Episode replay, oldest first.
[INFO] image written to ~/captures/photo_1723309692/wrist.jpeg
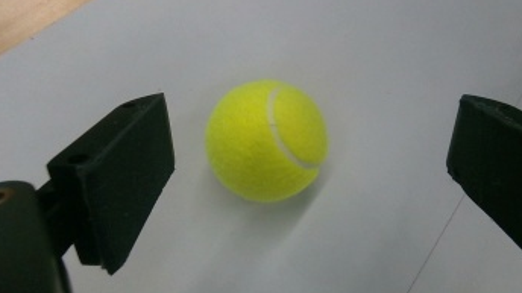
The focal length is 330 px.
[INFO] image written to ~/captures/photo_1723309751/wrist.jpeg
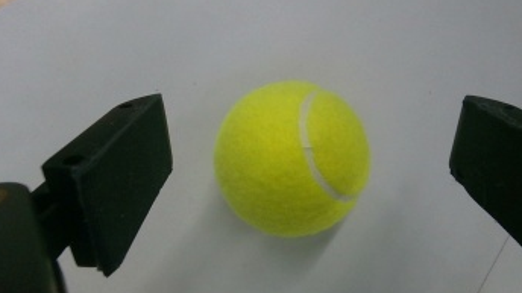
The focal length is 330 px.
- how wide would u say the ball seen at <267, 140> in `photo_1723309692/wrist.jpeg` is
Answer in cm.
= 6
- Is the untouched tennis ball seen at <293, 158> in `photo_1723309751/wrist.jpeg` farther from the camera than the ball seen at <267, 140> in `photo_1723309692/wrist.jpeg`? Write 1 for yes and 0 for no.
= 0
